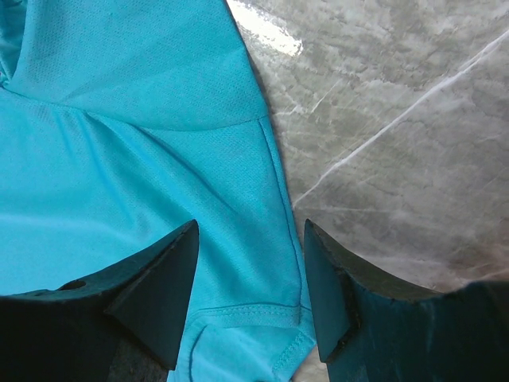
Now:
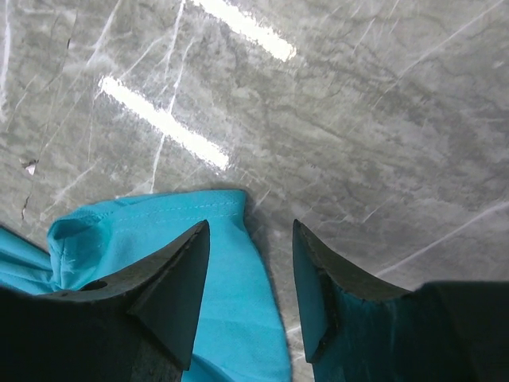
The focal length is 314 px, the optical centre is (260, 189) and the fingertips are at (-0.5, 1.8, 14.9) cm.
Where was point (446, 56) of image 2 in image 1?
out of view
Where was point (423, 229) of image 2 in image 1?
[371, 115]
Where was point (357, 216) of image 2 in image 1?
[306, 106]
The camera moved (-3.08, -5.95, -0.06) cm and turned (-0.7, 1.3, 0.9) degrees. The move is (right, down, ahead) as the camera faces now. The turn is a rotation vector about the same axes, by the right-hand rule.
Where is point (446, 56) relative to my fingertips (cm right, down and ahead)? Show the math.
Same point in image 1: out of view, so can't triangulate
Depth by eye ≈ 12.9 cm
Right of the camera = (x − centre x) × depth / focal length = (446 − 260) × 12.9 / 314 = 7.6 cm
Down from the camera = (y − centre y) × depth / focal length = (56 − 189) × 12.9 / 314 = -5.5 cm
From the fingertips = (right, down, depth) − fingertips = (7.6, -5.5, 12.9) − (-0.5, 1.8, 14.9) = (8.1, -7.3, -2.0) cm
Would closing now pinch that exact spot? no
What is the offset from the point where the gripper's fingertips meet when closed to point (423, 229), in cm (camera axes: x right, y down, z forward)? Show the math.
Same point in image 1: (371, 115)
Lens distortion: small
With the camera's turn undone = (371, 115) rotated by (0.7, -1.3, -0.9) degrees = (362, 110)
Shift in y = 110 − 229 = -119 px
Pixels from centre = 110 − 189 = -79 px
Depth = (focal length × move down − pixels from centre × move ahead) / shift = (314 × (-5.95) − (-79) × (-0.06)) / (-119) = (-1868.3 − 4.74) / (-119) = -1873.04 / (-119) = 15.7 cm
Right of the camera = (x − centre x) × depth / focal length = (423 − 260) × 15.7 / 314 = 8.2 cm
Down from the camera = (y − centre y) × depth / focal length = (229 − 189) × 15.7 / 314 = 2.0 cm
From the fingertips = (right, down, depth) − fingertips = (8.2, 2.0, 15.7) − (-0.5, 1.8, 14.9) = (8.7, 0.2, 0.8) cm
Would closing now pinch that exact spot? no
